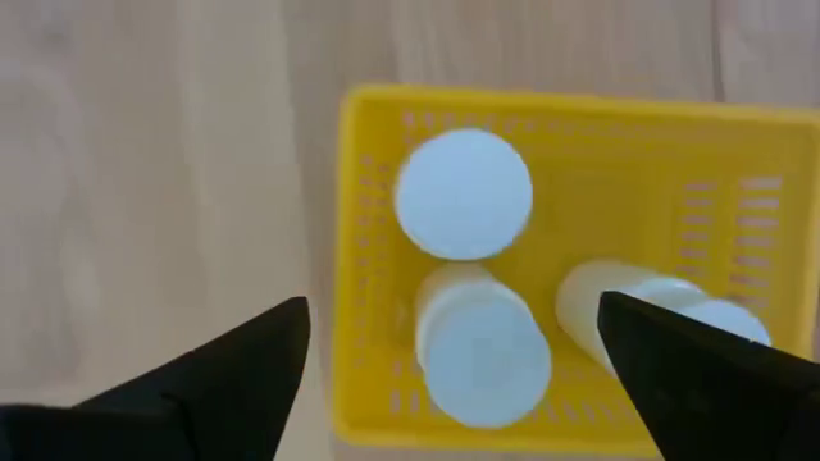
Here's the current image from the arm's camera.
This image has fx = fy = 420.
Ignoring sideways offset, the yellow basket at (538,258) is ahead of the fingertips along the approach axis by 7.6 centimetres.
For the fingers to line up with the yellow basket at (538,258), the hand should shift 4.6 centimetres to the right.
